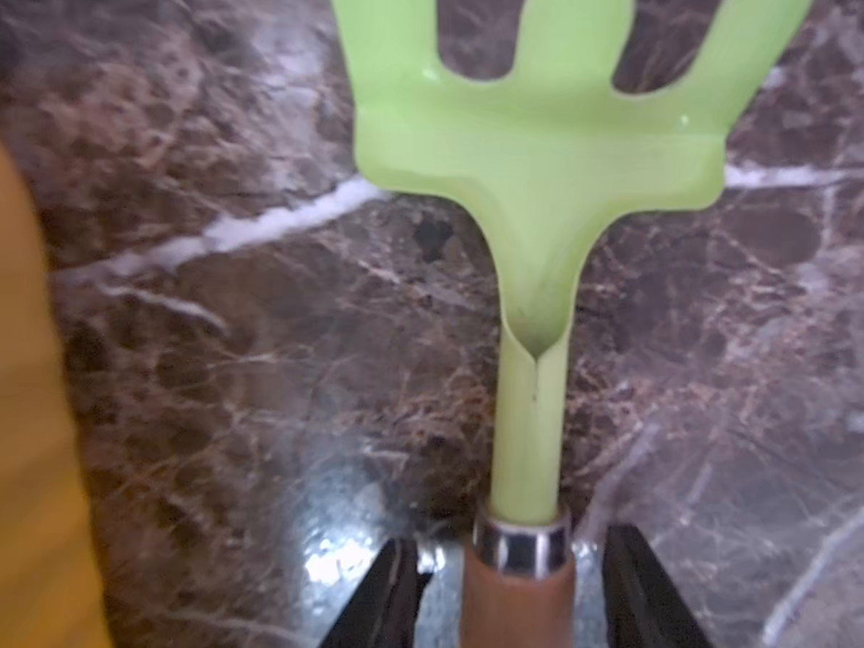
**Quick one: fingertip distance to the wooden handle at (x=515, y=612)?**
0.7cm.

